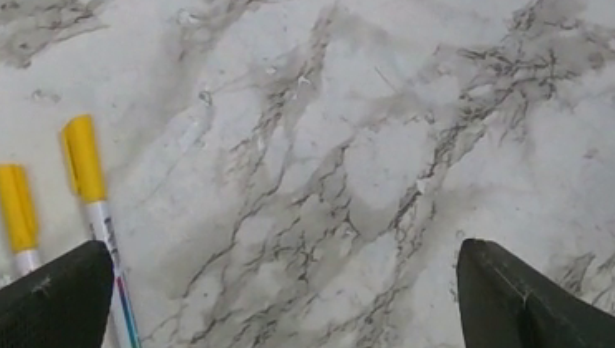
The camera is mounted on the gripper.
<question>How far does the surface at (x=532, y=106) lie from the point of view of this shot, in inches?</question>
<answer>roughly 18 in</answer>
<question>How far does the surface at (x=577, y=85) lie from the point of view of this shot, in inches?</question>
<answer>roughly 19 in</answer>
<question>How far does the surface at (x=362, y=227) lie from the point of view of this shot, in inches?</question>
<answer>roughly 16 in</answer>
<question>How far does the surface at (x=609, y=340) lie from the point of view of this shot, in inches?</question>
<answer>roughly 4 in</answer>
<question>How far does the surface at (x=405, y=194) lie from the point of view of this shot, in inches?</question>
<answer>roughly 16 in</answer>
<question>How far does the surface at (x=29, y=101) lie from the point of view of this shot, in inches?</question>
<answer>roughly 13 in</answer>
